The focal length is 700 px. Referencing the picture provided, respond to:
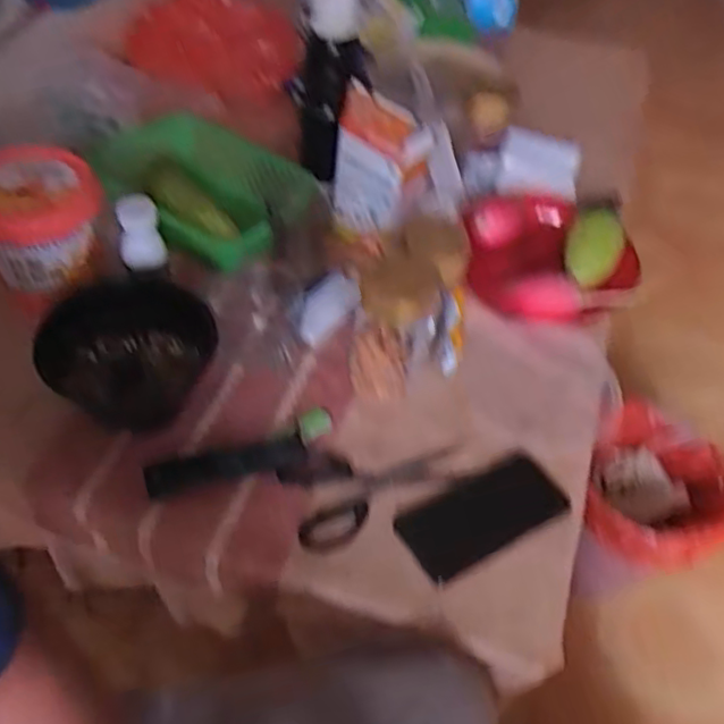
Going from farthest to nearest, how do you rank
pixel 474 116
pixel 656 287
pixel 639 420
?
pixel 656 287 → pixel 639 420 → pixel 474 116

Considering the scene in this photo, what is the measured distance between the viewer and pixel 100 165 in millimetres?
877

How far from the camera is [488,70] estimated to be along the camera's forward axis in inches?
38.70

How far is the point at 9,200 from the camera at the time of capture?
0.70 metres

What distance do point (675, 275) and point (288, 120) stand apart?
808 millimetres

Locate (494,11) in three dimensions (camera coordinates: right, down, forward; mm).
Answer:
(231, -616, 1303)

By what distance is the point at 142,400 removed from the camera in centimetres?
66.7

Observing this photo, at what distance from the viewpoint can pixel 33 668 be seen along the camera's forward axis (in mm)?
335

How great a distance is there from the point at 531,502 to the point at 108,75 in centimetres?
78.1

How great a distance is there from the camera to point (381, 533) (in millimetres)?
628

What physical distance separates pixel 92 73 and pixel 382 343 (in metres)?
0.58

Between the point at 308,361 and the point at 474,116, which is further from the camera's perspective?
the point at 474,116

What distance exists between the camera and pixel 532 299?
2.645 feet

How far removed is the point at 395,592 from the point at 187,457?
22.5 cm

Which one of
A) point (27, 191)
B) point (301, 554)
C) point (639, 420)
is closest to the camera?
point (301, 554)

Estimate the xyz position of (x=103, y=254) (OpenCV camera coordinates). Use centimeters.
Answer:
(-27.7, -11.4, 74.6)

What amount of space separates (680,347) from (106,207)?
40.92 inches

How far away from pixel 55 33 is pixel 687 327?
115.8 cm

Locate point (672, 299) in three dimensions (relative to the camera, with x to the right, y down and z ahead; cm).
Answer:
(58.1, -11.5, 136.1)

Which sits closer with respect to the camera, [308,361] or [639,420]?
[308,361]

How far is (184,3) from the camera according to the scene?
1035mm

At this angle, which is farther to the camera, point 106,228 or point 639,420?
point 639,420

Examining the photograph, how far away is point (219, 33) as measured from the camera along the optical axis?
1.03 meters
